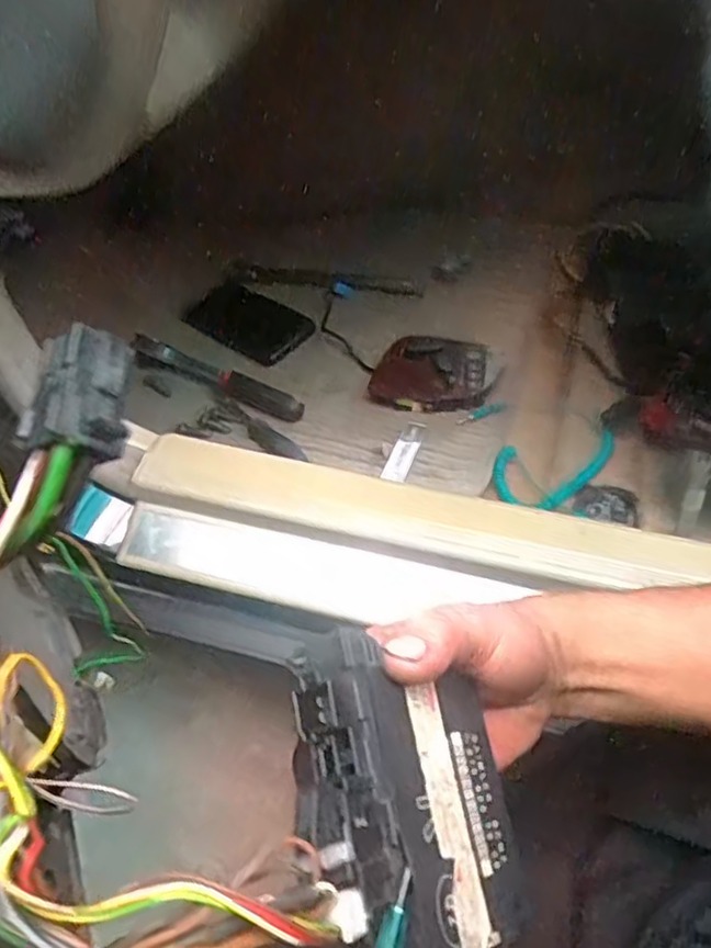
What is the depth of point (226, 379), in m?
0.74
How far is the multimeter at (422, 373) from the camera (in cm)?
73.0
